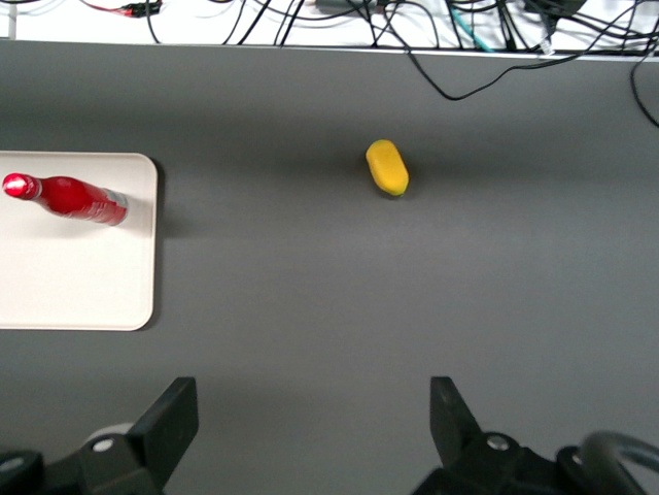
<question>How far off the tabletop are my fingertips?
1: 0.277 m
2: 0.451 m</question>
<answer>2</answer>
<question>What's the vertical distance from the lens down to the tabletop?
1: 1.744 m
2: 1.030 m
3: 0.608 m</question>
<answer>3</answer>
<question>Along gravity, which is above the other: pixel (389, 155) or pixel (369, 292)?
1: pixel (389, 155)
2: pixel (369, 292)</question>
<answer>1</answer>
